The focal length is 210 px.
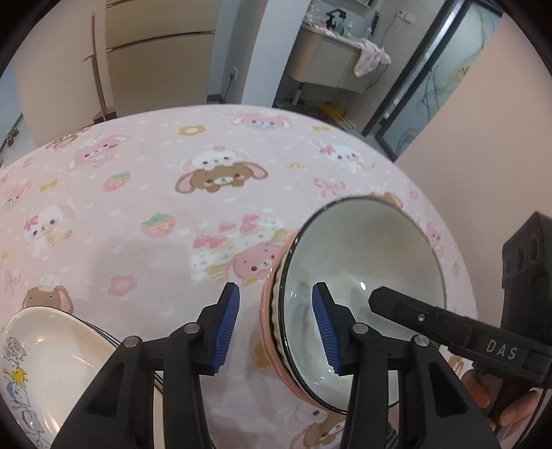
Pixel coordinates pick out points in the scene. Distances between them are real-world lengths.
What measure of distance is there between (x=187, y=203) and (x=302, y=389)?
0.577 ft

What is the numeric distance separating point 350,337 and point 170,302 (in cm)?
13.1

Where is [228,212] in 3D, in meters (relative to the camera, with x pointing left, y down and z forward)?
(0.044, -0.019, 0.193)

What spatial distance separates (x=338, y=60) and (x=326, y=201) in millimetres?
1443

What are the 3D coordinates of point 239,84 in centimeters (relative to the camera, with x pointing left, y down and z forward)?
(22.7, -94.6, 109.3)

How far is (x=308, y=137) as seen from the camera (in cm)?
28.7

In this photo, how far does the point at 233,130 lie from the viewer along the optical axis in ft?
0.827

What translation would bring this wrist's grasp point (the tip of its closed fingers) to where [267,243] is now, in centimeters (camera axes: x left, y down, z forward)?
(0.7, -2.6, 5.9)

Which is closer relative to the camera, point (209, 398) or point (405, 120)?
point (209, 398)

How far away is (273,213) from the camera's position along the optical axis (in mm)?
206

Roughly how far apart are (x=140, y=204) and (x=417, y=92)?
209.9cm

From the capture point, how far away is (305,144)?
10.83 inches

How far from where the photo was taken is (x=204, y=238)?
6.90 inches

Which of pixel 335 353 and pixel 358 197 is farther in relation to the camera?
pixel 358 197

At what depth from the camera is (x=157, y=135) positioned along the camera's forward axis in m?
0.217

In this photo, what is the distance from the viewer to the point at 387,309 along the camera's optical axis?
4.51 inches

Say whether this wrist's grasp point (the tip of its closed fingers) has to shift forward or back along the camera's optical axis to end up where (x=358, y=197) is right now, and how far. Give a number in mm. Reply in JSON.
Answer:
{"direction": "back", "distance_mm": 23}

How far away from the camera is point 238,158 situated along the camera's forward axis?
23.0 centimetres

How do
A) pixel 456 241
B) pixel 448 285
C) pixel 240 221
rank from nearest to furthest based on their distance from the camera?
pixel 240 221 → pixel 448 285 → pixel 456 241

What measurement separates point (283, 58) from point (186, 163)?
1226mm

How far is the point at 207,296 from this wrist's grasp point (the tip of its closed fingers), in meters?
0.059

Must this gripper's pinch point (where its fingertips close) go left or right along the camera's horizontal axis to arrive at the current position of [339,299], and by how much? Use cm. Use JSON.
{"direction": "right", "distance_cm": 4.6}

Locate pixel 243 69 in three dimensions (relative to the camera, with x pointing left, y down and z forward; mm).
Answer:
(197, -999, 1003)

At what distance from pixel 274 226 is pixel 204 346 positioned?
0.142m

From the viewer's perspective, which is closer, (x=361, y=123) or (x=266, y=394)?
(x=266, y=394)

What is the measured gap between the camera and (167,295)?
0.473ft

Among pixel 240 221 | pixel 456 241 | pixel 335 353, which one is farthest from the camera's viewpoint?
pixel 456 241
